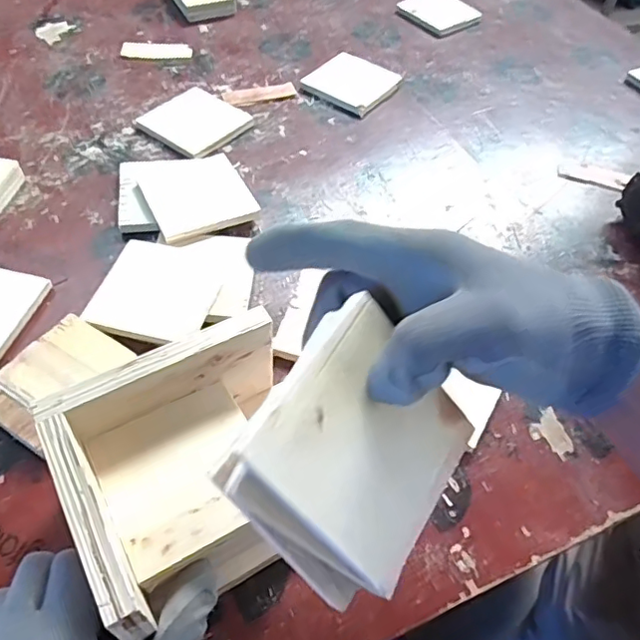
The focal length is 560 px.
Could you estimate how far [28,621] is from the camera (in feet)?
0.87

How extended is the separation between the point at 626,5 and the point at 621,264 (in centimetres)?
203.9

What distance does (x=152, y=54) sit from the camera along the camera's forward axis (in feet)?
2.27

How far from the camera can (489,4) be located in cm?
81.6

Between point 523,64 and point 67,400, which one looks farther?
point 523,64

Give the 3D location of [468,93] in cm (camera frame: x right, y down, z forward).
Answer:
(17.9, -27.4, 67.9)

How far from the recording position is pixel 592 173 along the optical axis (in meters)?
0.60

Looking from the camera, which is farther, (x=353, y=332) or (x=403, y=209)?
(x=403, y=209)

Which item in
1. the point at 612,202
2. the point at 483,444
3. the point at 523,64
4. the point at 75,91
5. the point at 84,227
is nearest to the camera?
the point at 483,444

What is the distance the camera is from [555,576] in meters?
0.82

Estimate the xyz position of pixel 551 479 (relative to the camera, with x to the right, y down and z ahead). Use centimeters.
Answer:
(16.3, 11.2, 39.5)

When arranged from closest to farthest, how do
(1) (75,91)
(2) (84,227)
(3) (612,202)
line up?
(2) (84,227), (3) (612,202), (1) (75,91)

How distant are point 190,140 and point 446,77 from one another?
0.33 m

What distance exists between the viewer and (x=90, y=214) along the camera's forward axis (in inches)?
20.58

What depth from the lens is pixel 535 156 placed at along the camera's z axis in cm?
62.4

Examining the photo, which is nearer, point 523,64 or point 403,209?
point 403,209

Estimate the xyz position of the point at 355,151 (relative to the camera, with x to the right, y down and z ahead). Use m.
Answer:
(0.038, -0.182, 0.607)

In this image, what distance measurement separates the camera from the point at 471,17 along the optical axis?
0.78 metres

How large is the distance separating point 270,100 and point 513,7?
42.0cm

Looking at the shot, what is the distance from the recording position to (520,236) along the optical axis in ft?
1.80

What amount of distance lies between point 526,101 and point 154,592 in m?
0.66

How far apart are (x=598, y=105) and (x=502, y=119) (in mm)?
128
